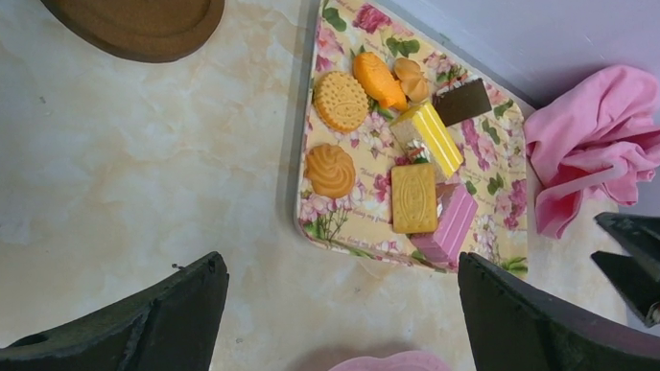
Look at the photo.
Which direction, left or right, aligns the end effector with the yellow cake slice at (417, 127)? Right!
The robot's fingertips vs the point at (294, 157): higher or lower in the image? The robot's fingertips are lower in the image.
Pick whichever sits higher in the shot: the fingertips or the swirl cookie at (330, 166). The swirl cookie at (330, 166) is higher in the shot.
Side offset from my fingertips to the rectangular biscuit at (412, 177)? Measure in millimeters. 58 millimeters right to line up with the rectangular biscuit at (412, 177).
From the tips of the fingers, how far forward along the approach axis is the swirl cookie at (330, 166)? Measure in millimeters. 137 millimeters.
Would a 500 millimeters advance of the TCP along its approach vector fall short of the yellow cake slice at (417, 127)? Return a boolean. False
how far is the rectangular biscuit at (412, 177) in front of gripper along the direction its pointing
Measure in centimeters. The rectangular biscuit at (412, 177): 16.0 centimeters.
